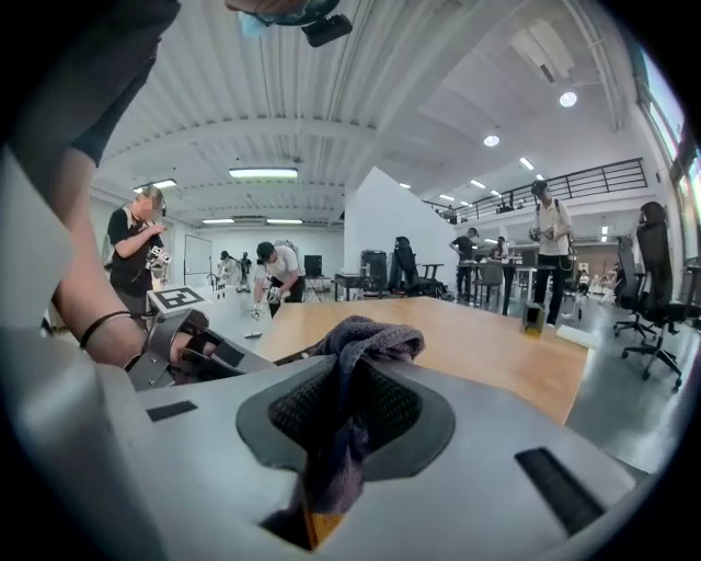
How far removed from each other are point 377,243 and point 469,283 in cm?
213.3

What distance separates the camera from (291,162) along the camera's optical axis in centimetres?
258.2

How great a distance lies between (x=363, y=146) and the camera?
87.63 inches

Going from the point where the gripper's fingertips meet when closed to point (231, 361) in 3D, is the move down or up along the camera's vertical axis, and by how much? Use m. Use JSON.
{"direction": "down", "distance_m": 0.032}

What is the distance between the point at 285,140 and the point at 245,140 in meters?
0.621

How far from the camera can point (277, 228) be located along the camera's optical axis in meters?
5.003

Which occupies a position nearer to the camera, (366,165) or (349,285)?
(349,285)

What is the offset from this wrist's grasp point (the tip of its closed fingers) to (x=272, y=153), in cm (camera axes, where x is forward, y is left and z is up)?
(217.1, 134.2, 212.6)

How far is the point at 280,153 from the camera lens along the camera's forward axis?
2.308 meters

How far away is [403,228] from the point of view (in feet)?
13.374

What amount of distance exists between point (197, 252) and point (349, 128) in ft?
13.809

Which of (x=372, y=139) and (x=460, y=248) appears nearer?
(x=372, y=139)

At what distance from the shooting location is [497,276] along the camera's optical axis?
6.796 ft

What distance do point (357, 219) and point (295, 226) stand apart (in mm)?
2513

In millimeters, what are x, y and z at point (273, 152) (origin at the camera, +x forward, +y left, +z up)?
(2244, 1312, 2064)

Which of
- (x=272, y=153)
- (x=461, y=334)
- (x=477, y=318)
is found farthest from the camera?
(x=272, y=153)

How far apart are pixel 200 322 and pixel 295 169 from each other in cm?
297.6

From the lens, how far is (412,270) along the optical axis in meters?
2.199

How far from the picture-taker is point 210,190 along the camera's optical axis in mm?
2936

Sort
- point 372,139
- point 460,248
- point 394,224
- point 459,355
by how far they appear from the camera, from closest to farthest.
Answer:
point 459,355
point 372,139
point 460,248
point 394,224

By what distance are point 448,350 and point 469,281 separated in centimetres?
320.1

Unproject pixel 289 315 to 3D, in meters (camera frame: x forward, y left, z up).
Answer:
(0.707, 0.278, -0.178)

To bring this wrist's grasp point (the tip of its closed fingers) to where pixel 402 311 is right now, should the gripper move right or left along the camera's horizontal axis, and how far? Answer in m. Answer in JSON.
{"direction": "right", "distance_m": 0.259}

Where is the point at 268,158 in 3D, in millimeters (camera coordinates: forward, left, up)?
(2381, 1460, 2077)

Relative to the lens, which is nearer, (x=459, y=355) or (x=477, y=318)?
(x=459, y=355)

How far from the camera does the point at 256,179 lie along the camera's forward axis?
3.014 m

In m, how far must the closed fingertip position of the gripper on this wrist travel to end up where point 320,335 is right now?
0.422
